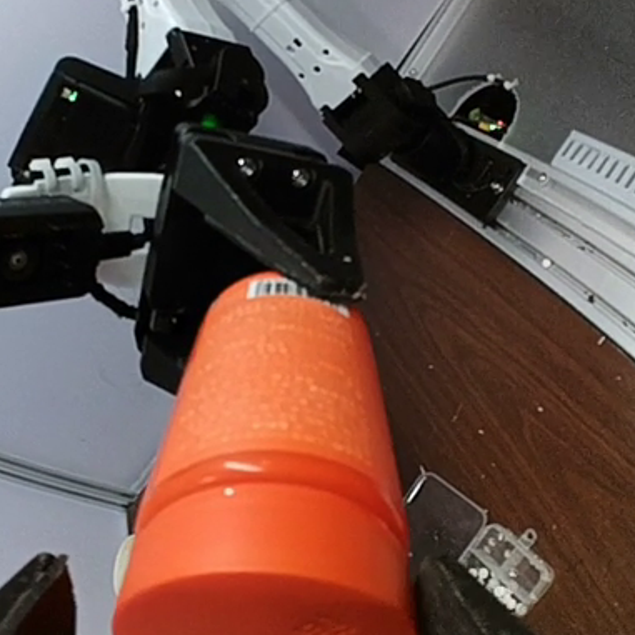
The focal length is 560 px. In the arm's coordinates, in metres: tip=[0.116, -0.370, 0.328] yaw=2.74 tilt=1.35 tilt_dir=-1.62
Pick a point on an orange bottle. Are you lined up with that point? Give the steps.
Orange bottle: pixel (269, 569)
Spot straight below the gripper: (244, 589)
Error right in the picture: about 0.025 m
Error up in the picture: about -0.002 m
Picture right, in the arm's axes = (cos(yaw), sin(yaw)) = (cos(2.74), sin(2.74)) = (-0.920, 0.391)
Picture up, in the arm's axes = (-sin(yaw), cos(yaw)) = (-0.391, -0.920)
Move = error right * picture right + error up * picture up = 0.025 * (-0.920, 0.391) + (-0.002) * (-0.391, -0.920) = (-0.022, 0.012) m
New position = tip + move = (0.116, -0.370) + (-0.022, 0.012) = (0.094, -0.358) m
Distance to move = sqrt((-0.022)^2 + 0.012^2) = 0.025 m
Lined up (within 0.02 m)? 0.025 >= 0.02, so no
